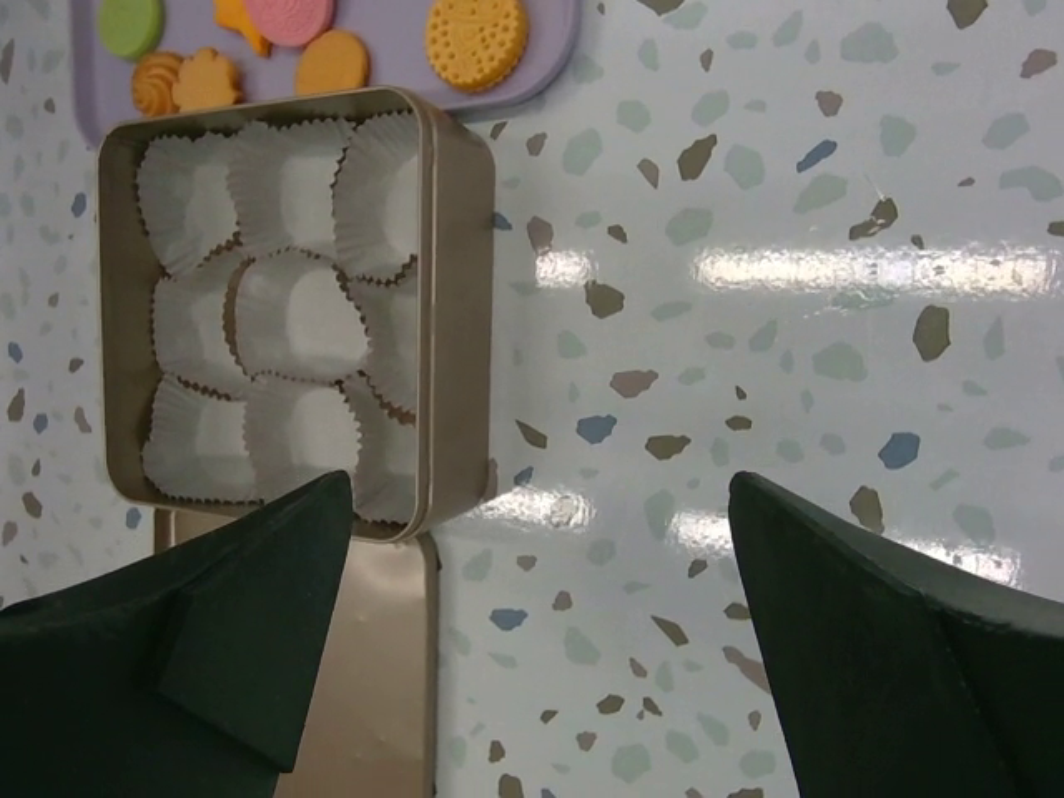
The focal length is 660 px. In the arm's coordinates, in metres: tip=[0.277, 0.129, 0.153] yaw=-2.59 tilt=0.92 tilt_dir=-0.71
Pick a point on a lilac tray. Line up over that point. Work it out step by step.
Lilac tray: at (389, 25)
Going straight down, the gripper lands at: (665, 445)
Error right in the image ≈ -0.128 m
Error up in the image ≈ 0.198 m
Image right, in the arm's axes = (cos(yaw), sin(yaw)) = (cos(-2.59), sin(-2.59)) = (-0.852, -0.524)
Image up, in the arm's axes = (-sin(yaw), cos(yaw)) = (0.524, -0.852)
Move = error right × image right + error up × image up = -0.128 × (-0.852, -0.524) + 0.198 × (0.524, -0.852) = (0.213, -0.102) m
Goal = tip + move = (0.277, 0.129) + (0.213, -0.102) = (0.490, 0.027) m
Distance to move = √(0.213² + (-0.102)²) = 0.236 m
Lined up before the move (within 0.02 m)? 0.236 ≥ 0.02, so no
